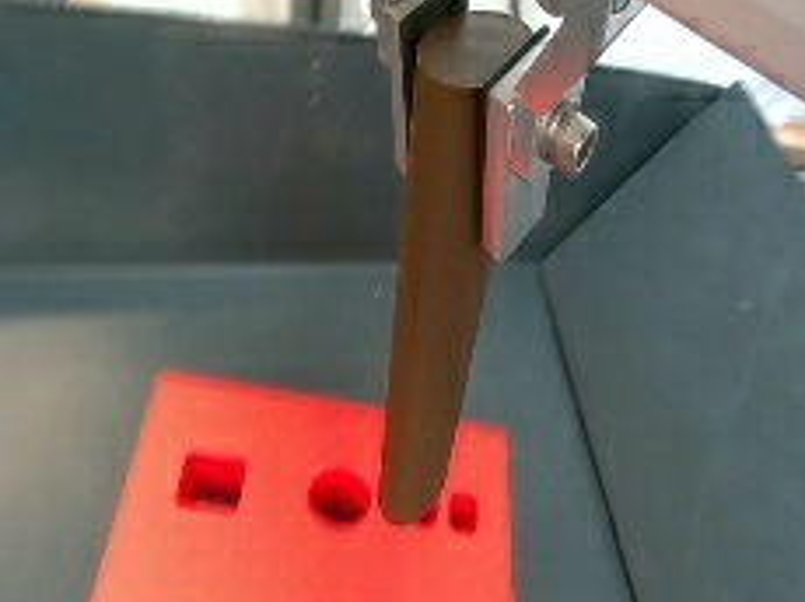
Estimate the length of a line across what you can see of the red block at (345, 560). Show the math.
Physical size ≈ 22.5 cm
Endpoints: (106, 560), (509, 560)
Size in pixels = 509 − 106 = 403 px
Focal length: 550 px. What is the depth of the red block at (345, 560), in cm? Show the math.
Distance from the camera = focal length × physical size ÷ size in pixels = 550 × 22.5 ÷ 403 = 30.7 cm
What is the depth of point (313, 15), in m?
0.425
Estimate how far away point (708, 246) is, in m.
0.427
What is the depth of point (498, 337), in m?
0.476
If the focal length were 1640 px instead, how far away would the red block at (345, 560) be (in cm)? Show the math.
Distance from the camera = focal length × physical size ÷ size in pixels = 1640 × 22.5 ÷ 403 = 91.6 cm
